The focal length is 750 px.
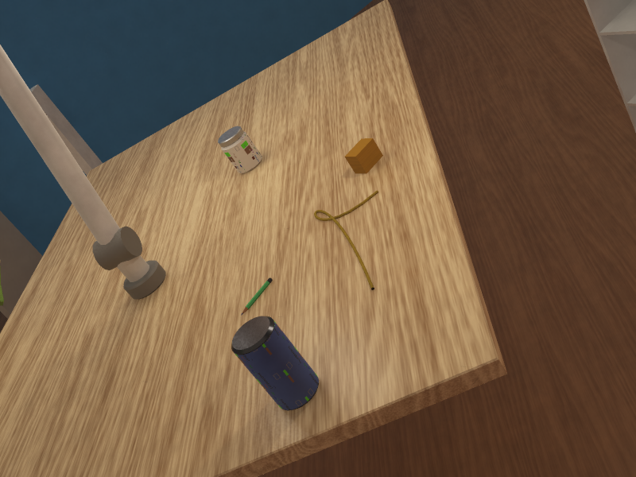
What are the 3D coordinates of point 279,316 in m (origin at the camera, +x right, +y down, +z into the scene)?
(-0.062, 0.124, 1.207)

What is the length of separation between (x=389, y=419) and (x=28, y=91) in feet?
3.10

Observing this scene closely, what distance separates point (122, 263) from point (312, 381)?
25.35 inches

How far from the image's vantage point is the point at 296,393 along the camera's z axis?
98.9 cm

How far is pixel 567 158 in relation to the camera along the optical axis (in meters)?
2.56

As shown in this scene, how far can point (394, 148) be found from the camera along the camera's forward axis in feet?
4.75

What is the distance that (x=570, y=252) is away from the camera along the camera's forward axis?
2.19 meters

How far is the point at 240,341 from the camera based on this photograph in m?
0.97

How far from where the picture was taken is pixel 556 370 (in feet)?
6.19

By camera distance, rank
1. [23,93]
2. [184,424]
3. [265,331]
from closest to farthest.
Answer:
[265,331]
[184,424]
[23,93]

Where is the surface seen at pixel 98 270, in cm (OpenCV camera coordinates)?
(-52.0, 7.6, 178.5)

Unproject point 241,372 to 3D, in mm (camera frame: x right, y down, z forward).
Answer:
(-116, 203, 1142)

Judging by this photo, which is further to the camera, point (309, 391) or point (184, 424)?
point (184, 424)

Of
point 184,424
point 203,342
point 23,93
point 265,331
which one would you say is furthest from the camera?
point 23,93

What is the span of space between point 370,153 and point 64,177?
0.59m

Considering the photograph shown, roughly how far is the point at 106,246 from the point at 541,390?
110.1 centimetres

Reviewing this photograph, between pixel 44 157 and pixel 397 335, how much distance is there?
0.81 meters

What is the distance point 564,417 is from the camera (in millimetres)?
1766

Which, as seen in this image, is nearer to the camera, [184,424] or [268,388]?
[268,388]

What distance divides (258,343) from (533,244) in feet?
5.09

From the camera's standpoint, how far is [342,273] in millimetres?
1206

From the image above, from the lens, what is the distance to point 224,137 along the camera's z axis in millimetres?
1735

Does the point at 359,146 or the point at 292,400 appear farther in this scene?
the point at 359,146
